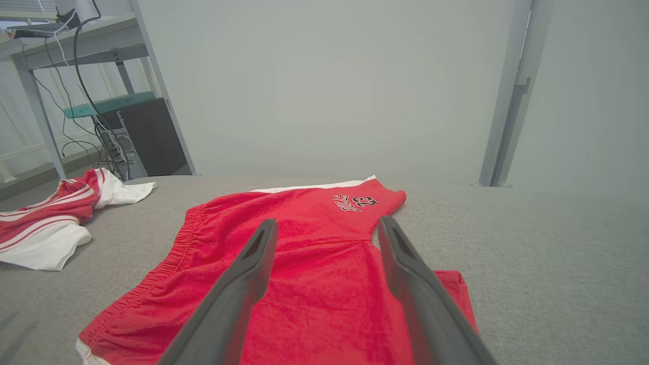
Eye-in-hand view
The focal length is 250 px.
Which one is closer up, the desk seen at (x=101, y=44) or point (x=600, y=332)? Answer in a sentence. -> Point (x=600, y=332) is nearer.
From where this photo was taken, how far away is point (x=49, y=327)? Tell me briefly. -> 23.2 cm, roughly.
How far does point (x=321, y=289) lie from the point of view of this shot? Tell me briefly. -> 22.5 cm.
